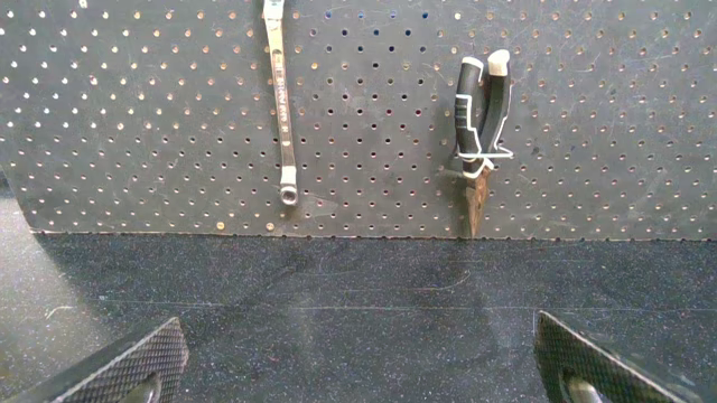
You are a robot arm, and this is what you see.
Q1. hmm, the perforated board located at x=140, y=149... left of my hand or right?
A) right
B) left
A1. B

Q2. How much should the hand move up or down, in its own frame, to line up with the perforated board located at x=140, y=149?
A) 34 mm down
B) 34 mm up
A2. A

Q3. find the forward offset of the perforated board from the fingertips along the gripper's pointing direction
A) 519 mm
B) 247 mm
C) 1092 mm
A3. B

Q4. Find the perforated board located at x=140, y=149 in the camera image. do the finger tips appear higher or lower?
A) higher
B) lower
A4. B

